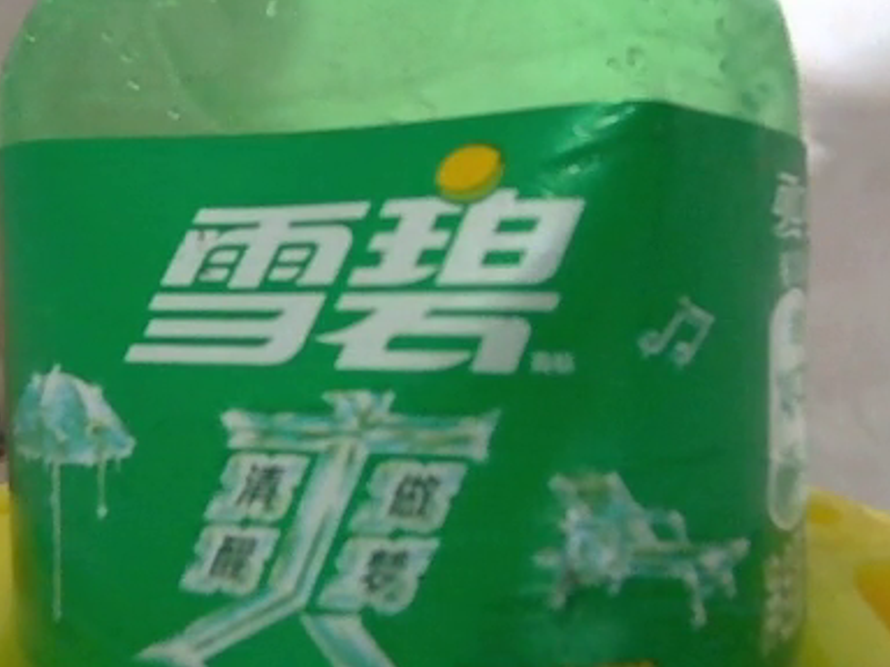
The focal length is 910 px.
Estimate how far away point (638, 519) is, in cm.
5.2
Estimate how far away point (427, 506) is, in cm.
5.1
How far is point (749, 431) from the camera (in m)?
0.058
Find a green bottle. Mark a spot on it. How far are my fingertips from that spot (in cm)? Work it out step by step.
Where the fingertips would meet: at (413, 510), depth: about 9.5 cm
Green bottle: at (399, 160), depth: about 5.4 cm
Ahead = object depth - fingertip depth = 5.4 - 9.5 = -4.1 cm
Right of the fingertips: about -0.1 cm
Down from the fingertips: about -3.4 cm
Distance = sqrt(ahead^2 + right^2 + down^2) = sqrt((-4.1)^2 + (-0.1)^2 + (-3.4)^2) = 5.3 cm
